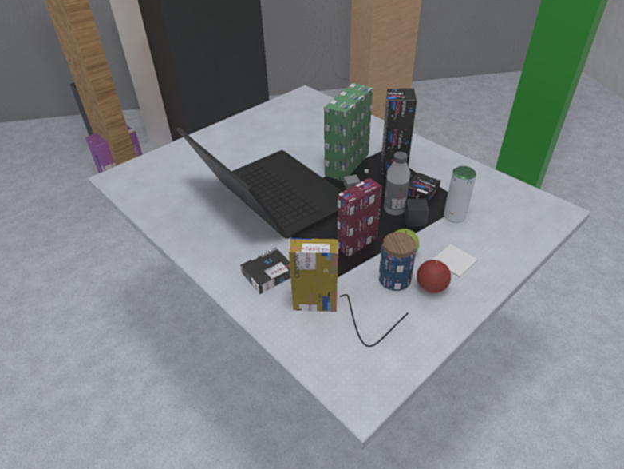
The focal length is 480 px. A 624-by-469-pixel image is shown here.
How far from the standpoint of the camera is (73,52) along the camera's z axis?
7.264ft

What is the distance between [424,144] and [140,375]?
132.2 cm

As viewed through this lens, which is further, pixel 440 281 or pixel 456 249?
pixel 456 249

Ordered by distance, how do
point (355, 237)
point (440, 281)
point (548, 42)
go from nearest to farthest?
point (440, 281), point (355, 237), point (548, 42)

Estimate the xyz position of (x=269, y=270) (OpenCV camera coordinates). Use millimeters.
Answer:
(-91, 76, 1026)

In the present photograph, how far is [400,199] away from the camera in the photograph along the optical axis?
116.4 cm

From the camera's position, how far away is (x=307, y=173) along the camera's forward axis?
51.87 inches

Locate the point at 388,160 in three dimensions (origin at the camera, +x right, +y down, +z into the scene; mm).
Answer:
(204, -199, 1286)

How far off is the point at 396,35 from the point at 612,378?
184.1 cm

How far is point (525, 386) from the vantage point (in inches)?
68.58

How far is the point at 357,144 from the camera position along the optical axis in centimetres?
130.0

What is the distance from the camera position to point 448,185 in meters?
1.281

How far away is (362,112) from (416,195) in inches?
10.19

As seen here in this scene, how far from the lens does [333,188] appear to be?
1265mm

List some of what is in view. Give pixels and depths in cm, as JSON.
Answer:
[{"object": "bottle", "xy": [396, 184], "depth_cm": 113.6}, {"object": "laptop", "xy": [277, 189], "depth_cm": 126.4}, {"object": "box", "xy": [313, 274], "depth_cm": 90.2}]

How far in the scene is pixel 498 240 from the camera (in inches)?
44.05

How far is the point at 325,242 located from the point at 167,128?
2202 millimetres

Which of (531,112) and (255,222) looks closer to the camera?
(255,222)
